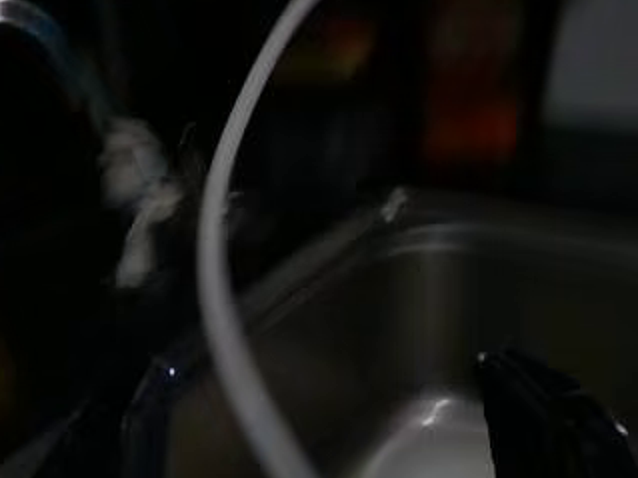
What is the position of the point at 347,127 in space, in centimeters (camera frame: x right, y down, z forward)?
(2.4, -9.4, 69.0)

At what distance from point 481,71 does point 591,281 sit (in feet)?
0.690

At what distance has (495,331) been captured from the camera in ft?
2.292

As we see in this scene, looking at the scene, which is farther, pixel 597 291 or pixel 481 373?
pixel 597 291

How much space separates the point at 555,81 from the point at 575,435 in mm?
831

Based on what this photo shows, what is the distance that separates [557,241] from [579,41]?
0.935 feet

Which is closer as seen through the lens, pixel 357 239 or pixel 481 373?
pixel 481 373

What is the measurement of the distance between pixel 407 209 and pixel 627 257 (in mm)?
185

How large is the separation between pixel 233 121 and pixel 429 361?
35.7 cm

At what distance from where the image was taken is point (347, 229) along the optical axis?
0.675 meters

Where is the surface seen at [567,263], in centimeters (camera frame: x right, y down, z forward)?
(19.7, 2.0, 65.4)

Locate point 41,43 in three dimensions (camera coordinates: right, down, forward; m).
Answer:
(-0.101, -0.071, 0.290)

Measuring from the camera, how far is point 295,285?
611 millimetres

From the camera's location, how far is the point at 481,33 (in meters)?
0.712

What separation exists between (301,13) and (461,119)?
0.307 metres

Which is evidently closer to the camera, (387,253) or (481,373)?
(481,373)

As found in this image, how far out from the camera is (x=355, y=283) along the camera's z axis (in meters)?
0.654

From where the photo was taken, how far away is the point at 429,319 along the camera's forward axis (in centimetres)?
70.0

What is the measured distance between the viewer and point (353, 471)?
0.672m

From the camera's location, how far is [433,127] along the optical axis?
761 mm

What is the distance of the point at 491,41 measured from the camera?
2.346ft
